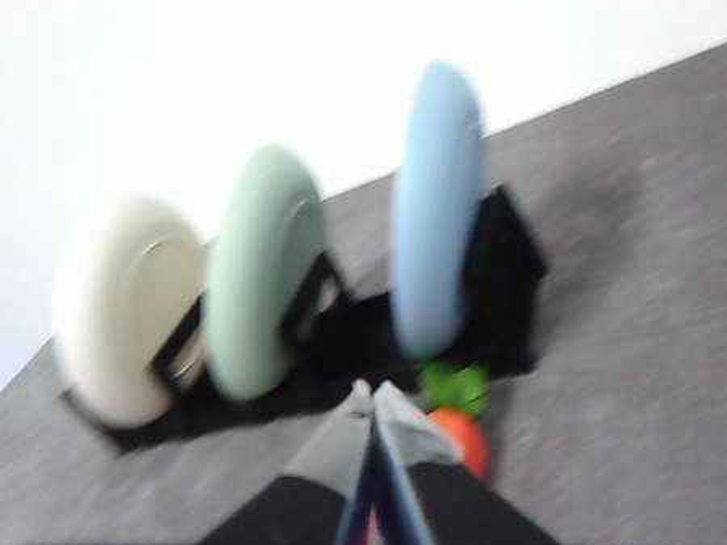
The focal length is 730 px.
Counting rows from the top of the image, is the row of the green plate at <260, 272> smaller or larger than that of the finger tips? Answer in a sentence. The row number is smaller for the green plate at <260, 272>.
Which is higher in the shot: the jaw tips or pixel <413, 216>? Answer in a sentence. In the shot, pixel <413, 216> appears higher than the jaw tips.
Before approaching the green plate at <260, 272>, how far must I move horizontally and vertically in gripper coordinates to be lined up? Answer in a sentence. The gripper should go 77mm left and 111mm down.
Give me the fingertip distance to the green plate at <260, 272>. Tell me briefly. Close to 370mm.
